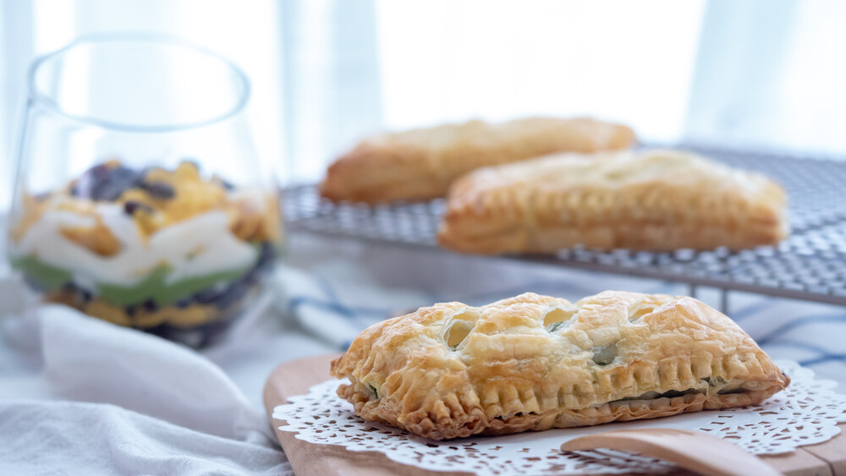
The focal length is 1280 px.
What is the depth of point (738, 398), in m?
0.333
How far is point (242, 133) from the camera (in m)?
0.455
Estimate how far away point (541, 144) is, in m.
0.552
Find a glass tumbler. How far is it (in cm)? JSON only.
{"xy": [144, 188], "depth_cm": 42.7}
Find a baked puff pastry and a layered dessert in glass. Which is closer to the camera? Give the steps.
Baked puff pastry: pixel (552, 366), depth ≈ 32.3 cm
Layered dessert in glass: pixel (151, 248), depth ≈ 42.2 cm
Compare the depths: 32.3 < 42.2
Closer: baked puff pastry
